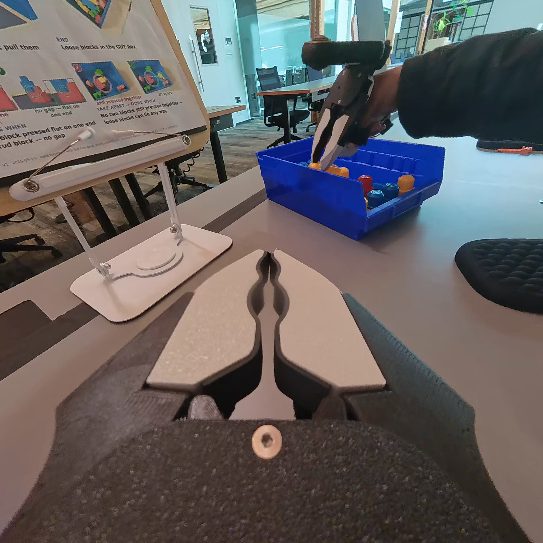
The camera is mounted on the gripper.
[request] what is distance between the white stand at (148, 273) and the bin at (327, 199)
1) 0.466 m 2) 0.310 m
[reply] 2
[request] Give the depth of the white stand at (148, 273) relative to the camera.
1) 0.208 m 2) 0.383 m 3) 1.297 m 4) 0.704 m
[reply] 2
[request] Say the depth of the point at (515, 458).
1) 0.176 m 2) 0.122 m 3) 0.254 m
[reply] 1
